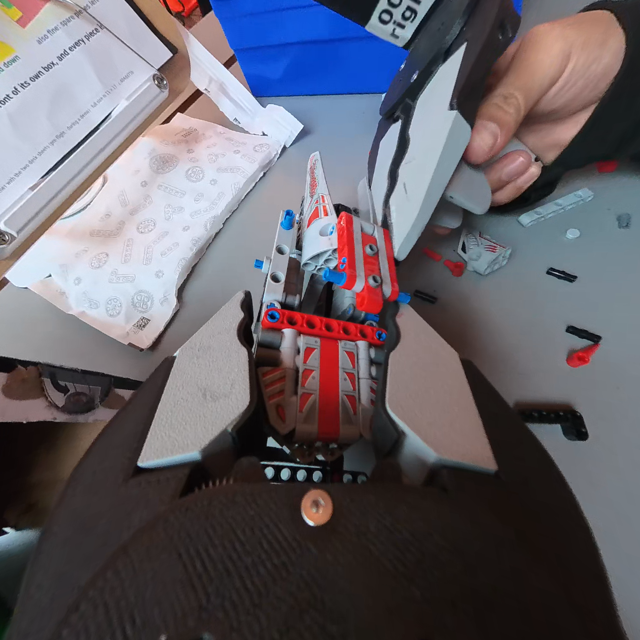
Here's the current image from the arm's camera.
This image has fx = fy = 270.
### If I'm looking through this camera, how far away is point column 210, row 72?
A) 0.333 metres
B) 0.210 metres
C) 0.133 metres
A)

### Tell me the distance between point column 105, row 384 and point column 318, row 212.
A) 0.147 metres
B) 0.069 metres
A)

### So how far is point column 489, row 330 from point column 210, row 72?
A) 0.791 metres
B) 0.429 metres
B)

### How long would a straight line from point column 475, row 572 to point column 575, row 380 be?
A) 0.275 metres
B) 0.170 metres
B)

